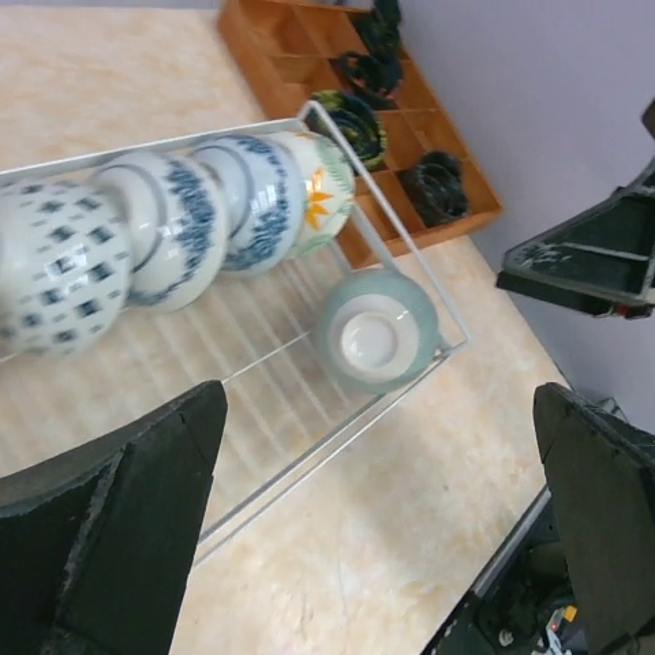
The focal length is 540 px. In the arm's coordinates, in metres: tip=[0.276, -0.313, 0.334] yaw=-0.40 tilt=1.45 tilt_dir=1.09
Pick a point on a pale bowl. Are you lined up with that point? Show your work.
Pale bowl: pixel (377, 330)
Spot straight below the gripper: (153, 552)
Offset right in the picture ~ 0.114 m
Offset up in the picture ~ 0.159 m
Picture right, in the arm's axes = (cos(yaw), sin(yaw)) = (cos(-0.40), sin(-0.40)) = (0.921, -0.389)
Picture up, in the arm's axes = (-sin(yaw), cos(yaw)) = (0.389, 0.921)
Move = offset right * picture right + offset up * picture up = 0.114 * (0.921, -0.389) + 0.159 * (0.389, 0.921) = (0.167, 0.102) m
New position = tip + move = (0.276, -0.313) + (0.167, 0.102) = (0.443, -0.211) m
Length of the move = sqrt(0.167**2 + 0.102**2) = 0.196 m
Lined up (within 0.02 m)? 0.196 >= 0.02, so no
